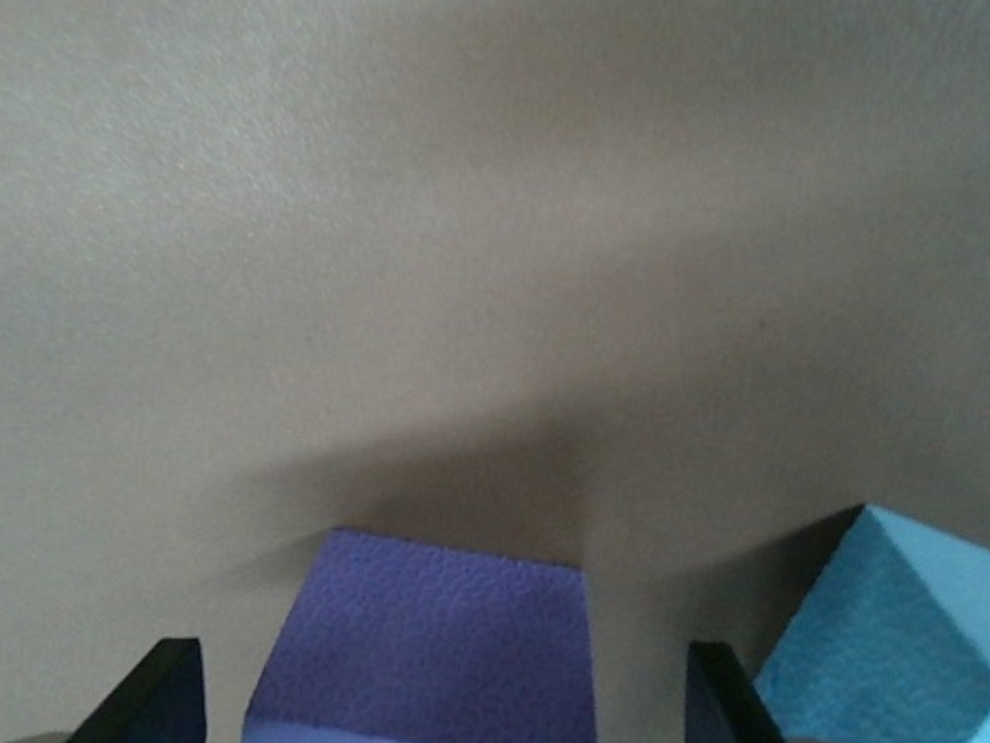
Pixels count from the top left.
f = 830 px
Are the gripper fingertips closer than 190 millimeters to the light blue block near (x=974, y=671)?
Yes
